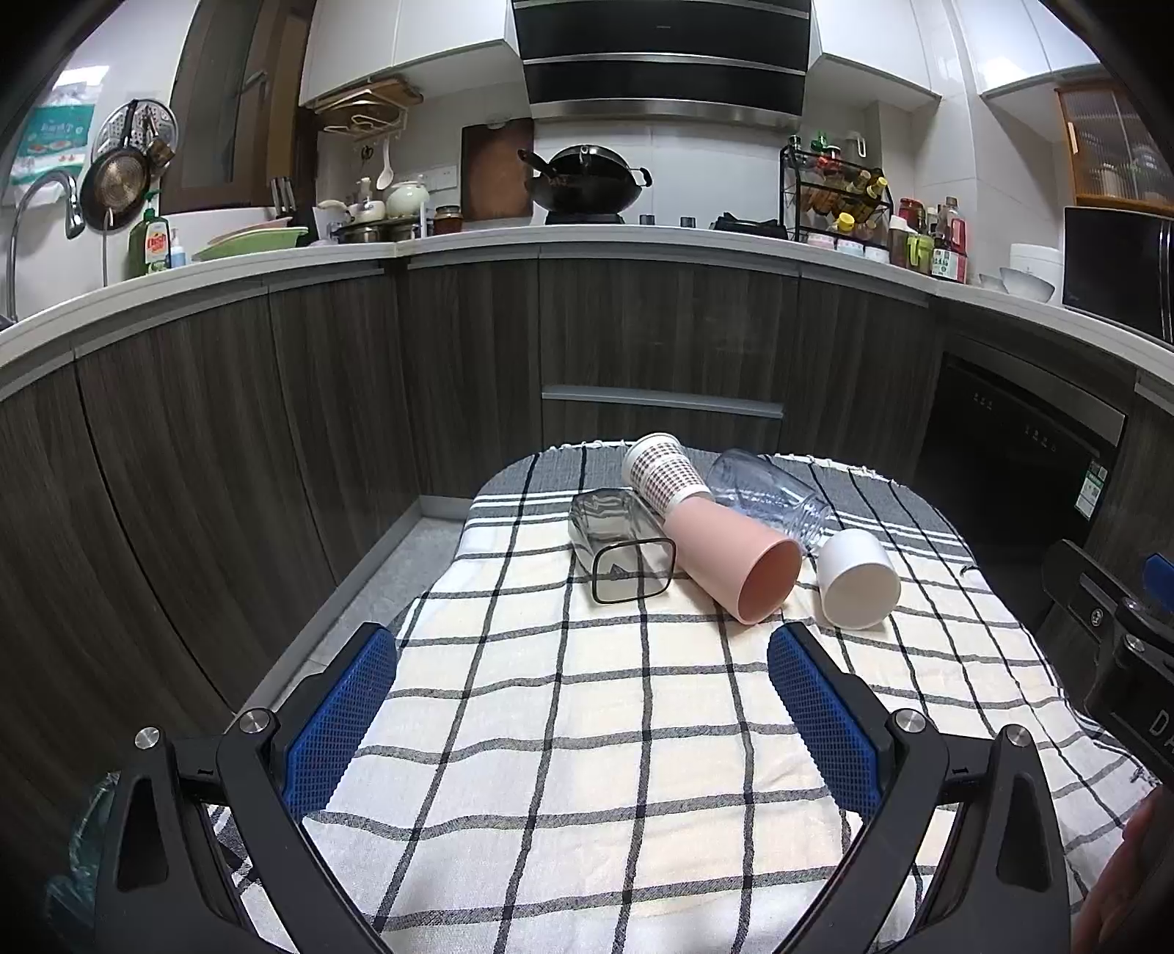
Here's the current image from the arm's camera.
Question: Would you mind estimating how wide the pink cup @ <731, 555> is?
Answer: 6.6 cm

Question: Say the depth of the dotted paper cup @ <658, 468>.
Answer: 45.4 cm

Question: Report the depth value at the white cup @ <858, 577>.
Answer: 29.4 cm

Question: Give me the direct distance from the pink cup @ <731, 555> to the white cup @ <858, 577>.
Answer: 10.6 cm

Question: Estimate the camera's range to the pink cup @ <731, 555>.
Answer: 31.3 cm

